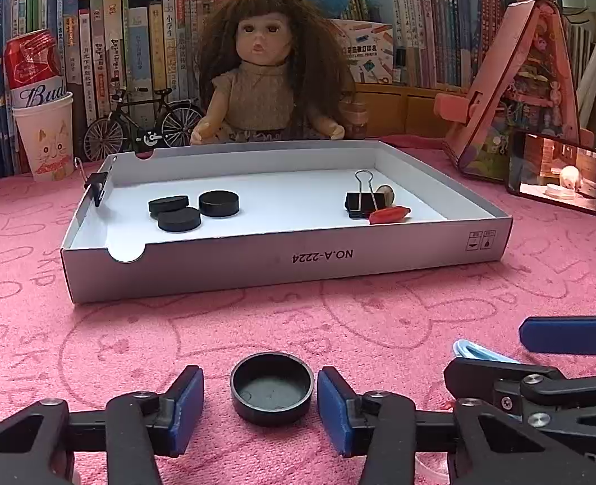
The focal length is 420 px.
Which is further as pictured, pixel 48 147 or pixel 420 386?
pixel 48 147

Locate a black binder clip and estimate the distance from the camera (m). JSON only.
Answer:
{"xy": [358, 202], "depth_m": 0.360}

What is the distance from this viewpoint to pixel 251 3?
42.4cm

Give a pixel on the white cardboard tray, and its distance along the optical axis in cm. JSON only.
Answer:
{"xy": [210, 272], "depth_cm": 23.3}

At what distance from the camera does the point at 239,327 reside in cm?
21.3

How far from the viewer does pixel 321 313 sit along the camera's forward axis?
228 millimetres

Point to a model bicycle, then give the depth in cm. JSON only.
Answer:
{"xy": [142, 126], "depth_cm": 53.6}

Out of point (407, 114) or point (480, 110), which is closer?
point (480, 110)

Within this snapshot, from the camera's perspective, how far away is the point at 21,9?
395mm

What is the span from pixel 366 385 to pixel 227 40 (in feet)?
1.418

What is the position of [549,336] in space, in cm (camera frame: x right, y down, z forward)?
(12.8, 4.4, 18.0)

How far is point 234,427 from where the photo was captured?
15.4cm

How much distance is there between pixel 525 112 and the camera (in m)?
0.468

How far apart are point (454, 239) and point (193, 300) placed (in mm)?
177

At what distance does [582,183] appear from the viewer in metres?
0.437

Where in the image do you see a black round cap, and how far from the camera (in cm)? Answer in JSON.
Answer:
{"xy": [271, 395], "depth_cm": 16.1}

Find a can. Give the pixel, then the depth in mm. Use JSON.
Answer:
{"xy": [33, 68], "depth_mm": 374}

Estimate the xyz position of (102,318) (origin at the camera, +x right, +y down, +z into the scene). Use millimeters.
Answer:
(-107, 41, 210)

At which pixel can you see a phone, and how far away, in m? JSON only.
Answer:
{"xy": [563, 180], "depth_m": 0.444}

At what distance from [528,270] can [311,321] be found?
19.0 cm

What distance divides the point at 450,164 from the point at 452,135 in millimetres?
42

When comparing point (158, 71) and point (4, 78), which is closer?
point (4, 78)

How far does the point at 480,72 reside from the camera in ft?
1.721
